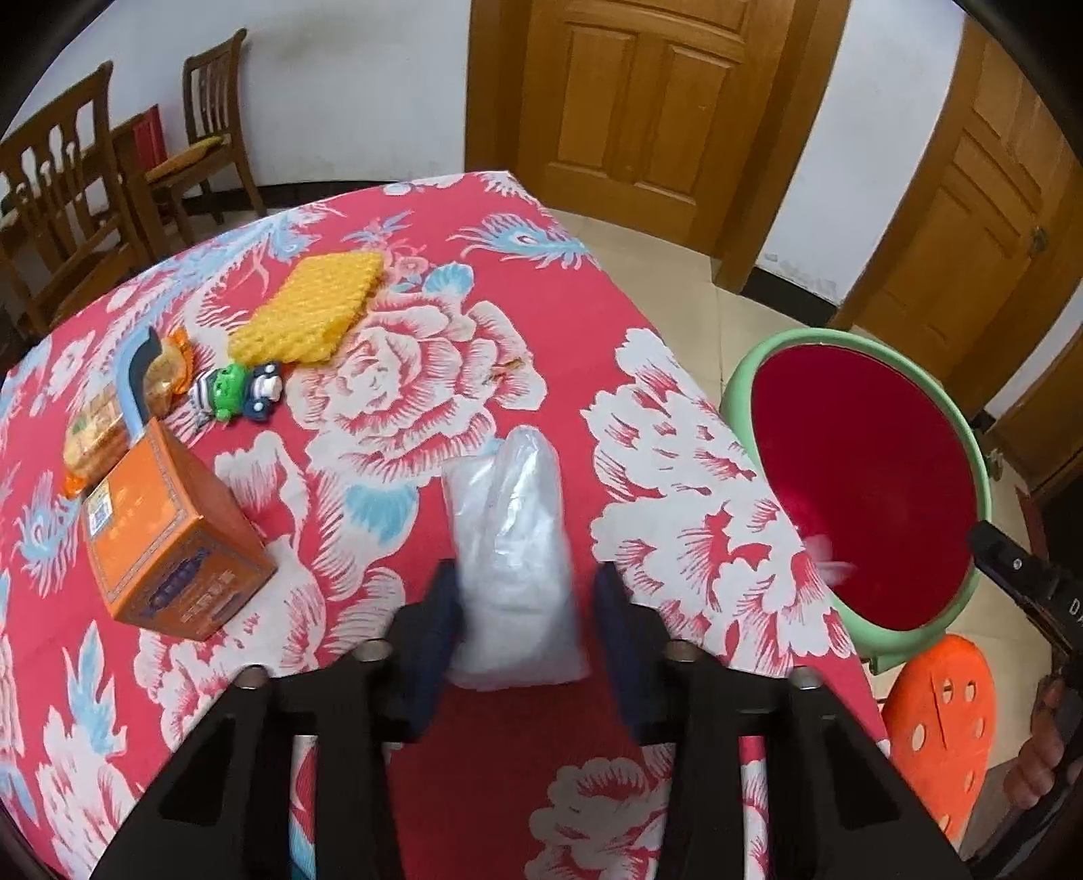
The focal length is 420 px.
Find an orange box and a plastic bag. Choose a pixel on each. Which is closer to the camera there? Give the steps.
Orange box: pixel (178, 557), depth ≈ 7.7 cm
Plastic bag: pixel (505, 508), depth ≈ 11.6 cm
Compare the depths: 7.7 < 11.6
Closer: orange box
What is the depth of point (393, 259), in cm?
21.9
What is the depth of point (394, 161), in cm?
113.3
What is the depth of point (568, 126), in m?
1.07
